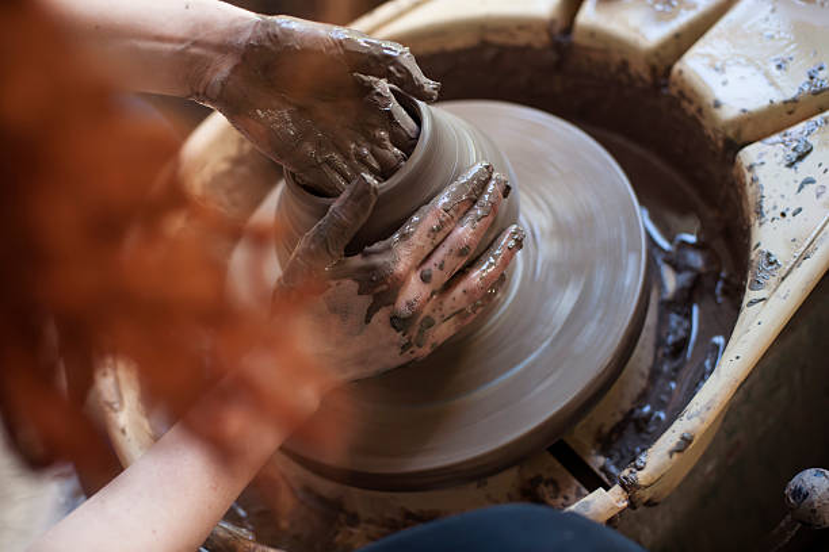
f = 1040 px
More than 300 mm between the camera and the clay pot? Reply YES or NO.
YES

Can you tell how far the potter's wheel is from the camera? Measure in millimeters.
825

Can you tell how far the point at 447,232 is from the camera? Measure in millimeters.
740

